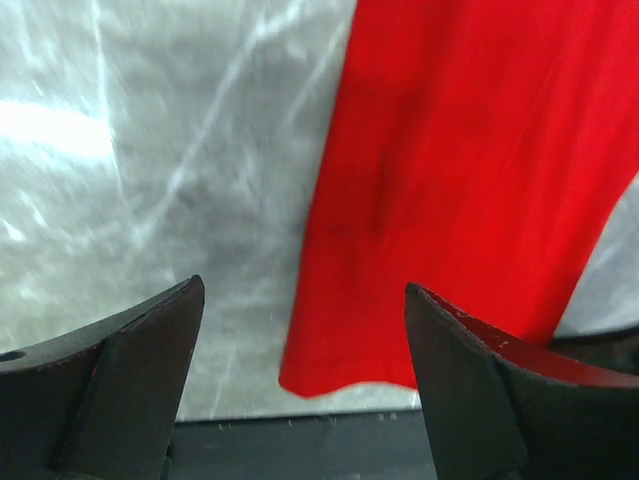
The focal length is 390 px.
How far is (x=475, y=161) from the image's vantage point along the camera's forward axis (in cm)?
20.7

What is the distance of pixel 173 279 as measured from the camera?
0.632 feet

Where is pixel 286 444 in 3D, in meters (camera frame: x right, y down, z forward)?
(-0.023, 0.144, 0.277)

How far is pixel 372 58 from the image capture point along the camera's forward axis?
16.6cm

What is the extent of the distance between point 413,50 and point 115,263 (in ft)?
0.541

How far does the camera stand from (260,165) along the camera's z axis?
0.179m

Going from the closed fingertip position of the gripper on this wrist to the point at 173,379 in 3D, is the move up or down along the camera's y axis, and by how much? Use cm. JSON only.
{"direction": "down", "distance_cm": 2.5}

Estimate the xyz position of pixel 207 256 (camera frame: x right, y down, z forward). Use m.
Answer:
(-0.054, 0.007, 0.192)

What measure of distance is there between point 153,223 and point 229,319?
0.224 ft

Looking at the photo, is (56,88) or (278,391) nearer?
(56,88)

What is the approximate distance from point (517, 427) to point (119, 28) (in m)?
0.168

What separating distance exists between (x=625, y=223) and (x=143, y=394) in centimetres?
32.4

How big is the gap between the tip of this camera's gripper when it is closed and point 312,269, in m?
0.060

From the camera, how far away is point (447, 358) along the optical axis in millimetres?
99

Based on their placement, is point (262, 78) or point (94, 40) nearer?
point (94, 40)

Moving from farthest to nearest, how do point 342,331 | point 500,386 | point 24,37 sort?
1. point 342,331
2. point 24,37
3. point 500,386

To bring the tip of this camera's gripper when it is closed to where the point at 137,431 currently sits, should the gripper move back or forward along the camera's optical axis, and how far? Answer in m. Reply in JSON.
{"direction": "back", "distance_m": 0.052}

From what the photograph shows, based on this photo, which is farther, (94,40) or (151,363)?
(94,40)

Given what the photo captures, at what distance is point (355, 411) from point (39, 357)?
25.0cm

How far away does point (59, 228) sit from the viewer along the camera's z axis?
0.165 m

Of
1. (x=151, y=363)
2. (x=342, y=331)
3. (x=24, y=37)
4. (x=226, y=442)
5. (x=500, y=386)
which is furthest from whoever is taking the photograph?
(x=226, y=442)

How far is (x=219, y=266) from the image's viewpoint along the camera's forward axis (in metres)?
0.197

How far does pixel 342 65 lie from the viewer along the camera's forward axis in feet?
0.552

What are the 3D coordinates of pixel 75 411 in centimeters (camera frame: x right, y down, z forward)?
(-4.6, 3.2, 7.3)

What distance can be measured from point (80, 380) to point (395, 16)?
0.552ft

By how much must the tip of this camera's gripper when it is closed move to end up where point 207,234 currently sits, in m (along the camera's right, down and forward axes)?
(-0.047, -0.022, 0.038)

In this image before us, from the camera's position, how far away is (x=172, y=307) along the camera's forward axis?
118 millimetres
